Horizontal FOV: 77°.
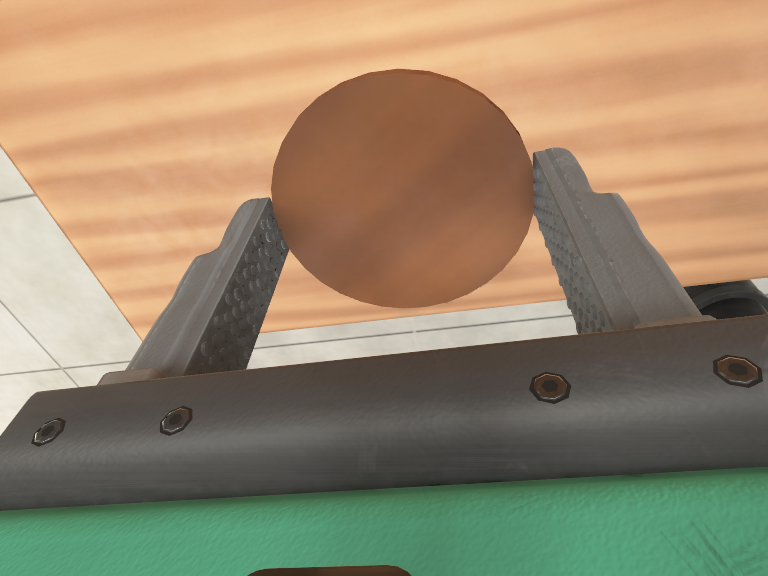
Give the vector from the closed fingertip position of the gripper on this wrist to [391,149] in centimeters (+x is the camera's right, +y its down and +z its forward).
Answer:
(-0.3, -1.3, -1.5)

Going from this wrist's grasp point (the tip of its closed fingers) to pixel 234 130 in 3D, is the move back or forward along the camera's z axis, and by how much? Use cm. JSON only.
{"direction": "forward", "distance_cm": 31.1}

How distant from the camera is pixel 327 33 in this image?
40.3cm

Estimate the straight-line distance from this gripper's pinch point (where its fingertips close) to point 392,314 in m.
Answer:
0.452

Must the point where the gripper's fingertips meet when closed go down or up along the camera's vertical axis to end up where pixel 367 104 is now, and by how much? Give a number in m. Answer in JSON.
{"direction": "up", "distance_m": 0.022}

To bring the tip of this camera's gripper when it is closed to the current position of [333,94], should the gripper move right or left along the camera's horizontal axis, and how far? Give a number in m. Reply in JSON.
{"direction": "left", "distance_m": 0.019}

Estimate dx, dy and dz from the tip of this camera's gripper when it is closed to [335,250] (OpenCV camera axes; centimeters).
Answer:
(-2.1, 1.4, 0.8)

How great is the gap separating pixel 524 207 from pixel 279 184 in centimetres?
7.4

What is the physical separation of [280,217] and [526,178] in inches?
2.97

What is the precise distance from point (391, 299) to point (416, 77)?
7.5 cm

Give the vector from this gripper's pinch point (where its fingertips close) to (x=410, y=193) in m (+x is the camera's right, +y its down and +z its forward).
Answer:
(0.003, -0.002, -0.007)

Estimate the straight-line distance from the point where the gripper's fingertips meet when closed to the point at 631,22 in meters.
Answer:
0.355

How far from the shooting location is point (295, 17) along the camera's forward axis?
0.397 metres

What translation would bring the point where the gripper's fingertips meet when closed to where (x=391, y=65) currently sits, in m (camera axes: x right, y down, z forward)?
(0.001, -0.166, 0.266)

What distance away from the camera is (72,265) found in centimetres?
155.0

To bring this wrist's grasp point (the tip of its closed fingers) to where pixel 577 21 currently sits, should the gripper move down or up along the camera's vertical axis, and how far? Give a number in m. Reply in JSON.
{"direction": "up", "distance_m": 0.187}

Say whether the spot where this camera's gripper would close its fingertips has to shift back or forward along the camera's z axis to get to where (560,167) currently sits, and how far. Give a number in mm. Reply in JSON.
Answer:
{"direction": "back", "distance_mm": 25}

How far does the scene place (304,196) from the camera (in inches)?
5.77

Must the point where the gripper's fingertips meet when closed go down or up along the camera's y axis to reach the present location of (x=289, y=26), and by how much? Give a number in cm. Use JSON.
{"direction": "up", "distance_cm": 19.2}

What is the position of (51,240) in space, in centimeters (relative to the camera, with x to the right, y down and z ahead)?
(-103.1, -14.7, 149.2)
